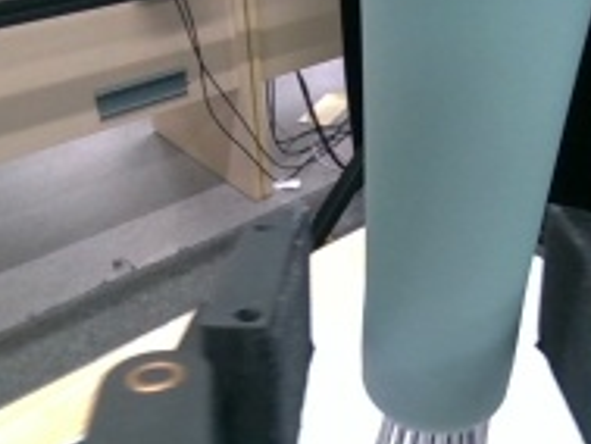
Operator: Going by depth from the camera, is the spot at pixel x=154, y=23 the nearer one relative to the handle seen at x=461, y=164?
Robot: no
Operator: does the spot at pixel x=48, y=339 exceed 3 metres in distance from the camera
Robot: no
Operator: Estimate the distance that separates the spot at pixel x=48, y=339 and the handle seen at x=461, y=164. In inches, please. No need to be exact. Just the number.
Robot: 58
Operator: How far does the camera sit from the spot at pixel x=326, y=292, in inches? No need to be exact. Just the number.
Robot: 22
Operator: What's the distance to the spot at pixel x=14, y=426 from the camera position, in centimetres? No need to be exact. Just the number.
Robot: 47
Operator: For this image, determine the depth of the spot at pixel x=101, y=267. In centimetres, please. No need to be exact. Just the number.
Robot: 161
